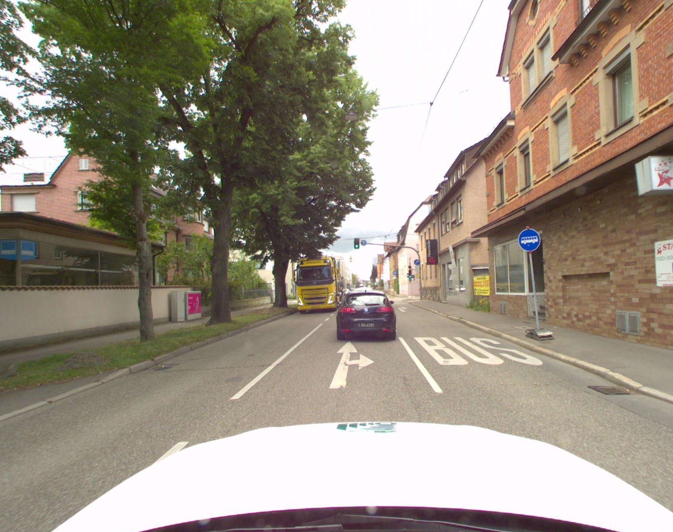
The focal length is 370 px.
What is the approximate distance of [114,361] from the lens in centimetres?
825

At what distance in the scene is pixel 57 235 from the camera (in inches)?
613

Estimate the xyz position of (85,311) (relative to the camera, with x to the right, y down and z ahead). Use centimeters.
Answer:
(-884, 162, 1371)

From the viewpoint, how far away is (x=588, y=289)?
380 inches

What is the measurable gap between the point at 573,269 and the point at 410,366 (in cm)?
656

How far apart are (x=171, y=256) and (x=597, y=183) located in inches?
848

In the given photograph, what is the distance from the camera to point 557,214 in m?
11.0

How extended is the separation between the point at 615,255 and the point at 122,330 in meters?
17.0

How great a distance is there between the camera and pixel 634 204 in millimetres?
7737

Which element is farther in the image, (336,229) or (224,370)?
(336,229)

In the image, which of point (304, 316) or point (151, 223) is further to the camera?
point (304, 316)

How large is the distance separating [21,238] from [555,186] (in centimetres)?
1750

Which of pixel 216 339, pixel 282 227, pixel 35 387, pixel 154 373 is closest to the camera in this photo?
pixel 35 387

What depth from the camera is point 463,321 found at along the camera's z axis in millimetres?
14790

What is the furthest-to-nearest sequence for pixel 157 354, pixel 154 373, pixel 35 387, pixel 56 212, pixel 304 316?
1. pixel 56 212
2. pixel 304 316
3. pixel 157 354
4. pixel 154 373
5. pixel 35 387

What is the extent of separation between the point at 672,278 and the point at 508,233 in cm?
823

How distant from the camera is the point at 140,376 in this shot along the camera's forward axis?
7603 millimetres

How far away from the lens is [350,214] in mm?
27647

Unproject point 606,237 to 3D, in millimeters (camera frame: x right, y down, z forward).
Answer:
(6727, -693, 8733)

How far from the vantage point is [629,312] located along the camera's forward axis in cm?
793

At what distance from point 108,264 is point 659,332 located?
81.0ft

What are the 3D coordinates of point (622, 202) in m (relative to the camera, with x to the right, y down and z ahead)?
(6.62, -1.43, 8.13)
